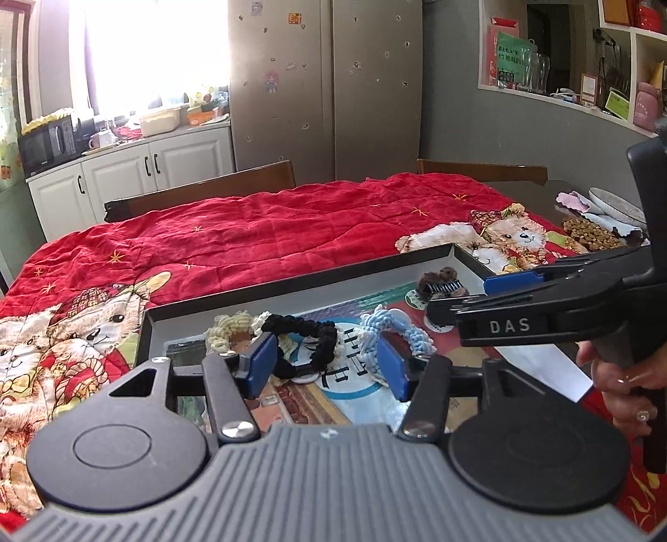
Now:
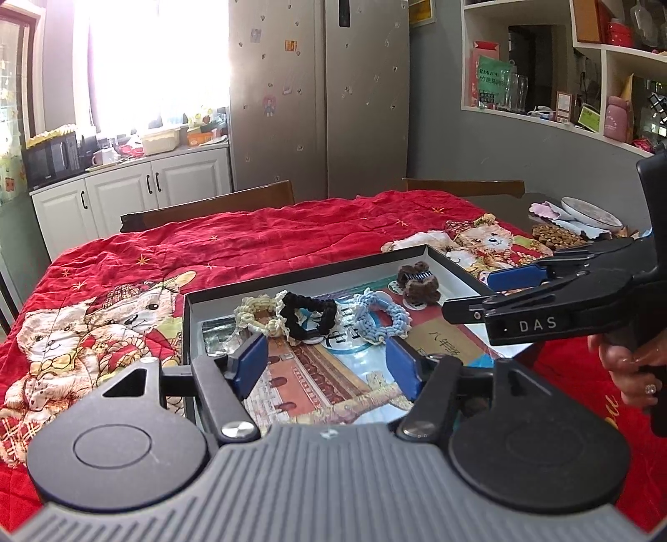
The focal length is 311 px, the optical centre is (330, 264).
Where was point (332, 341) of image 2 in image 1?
[330, 378]
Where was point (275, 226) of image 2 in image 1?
[269, 214]
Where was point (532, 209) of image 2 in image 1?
[559, 199]
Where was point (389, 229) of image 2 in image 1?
[405, 219]
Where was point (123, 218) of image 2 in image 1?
[107, 205]
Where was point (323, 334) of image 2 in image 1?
[318, 370]
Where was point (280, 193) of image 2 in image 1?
[278, 175]
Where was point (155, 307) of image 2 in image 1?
[120, 318]
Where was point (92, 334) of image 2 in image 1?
[53, 350]
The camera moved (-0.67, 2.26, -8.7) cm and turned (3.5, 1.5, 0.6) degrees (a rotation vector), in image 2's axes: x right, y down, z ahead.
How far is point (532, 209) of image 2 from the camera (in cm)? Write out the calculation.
Match in image 1: (559, 199)
Lens distortion: too large to triangulate
Depth: about 69.9 cm
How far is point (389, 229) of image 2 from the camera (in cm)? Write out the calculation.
Match in image 1: (405, 219)
Lens distortion: small
Without the rotation = (405, 219) rotated by (-3.5, -1.5, -0.6) degrees = (396, 238)
Disparity in y = 238 - 229 = 9 px, too small to triangulate
Depth: about 54.5 cm
